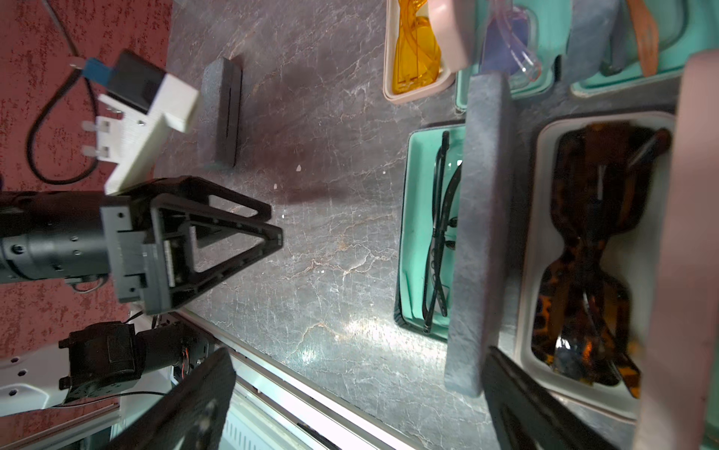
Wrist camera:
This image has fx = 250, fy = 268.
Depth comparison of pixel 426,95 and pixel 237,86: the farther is pixel 237,86.
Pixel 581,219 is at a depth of 165 mm.
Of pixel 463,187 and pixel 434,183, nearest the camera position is pixel 463,187.
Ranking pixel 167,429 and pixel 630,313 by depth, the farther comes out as pixel 630,313.
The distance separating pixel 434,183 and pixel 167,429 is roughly 213 mm.
